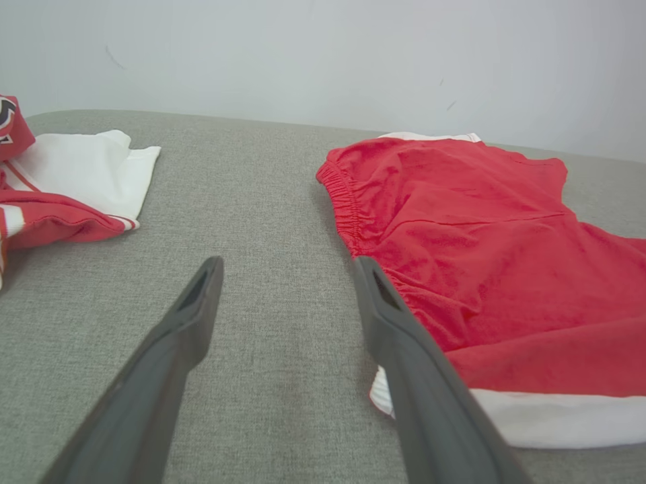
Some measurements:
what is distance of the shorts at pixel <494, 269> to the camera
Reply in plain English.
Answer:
The shorts at pixel <494, 269> has a depth from the camera of 22.9 cm.
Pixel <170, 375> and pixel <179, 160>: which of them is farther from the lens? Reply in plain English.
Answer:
Between pixel <179, 160> and pixel <170, 375>, the one that lies farther from the camera is pixel <179, 160>.
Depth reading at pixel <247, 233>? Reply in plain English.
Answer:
Pixel <247, 233> is at a depth of 23.0 cm.
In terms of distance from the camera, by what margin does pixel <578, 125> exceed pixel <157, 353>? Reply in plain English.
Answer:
Compared with pixel <157, 353>, pixel <578, 125> is farther from the lens by 57.5 cm.
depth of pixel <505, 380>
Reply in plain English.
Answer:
From where the picture was taken, pixel <505, 380> is about 17.8 cm away.
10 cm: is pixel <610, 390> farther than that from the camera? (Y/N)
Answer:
Y
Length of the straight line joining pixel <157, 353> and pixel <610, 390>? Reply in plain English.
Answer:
The estimated distance from pixel <610, 390> to pixel <157, 353> is 23.5 cm.
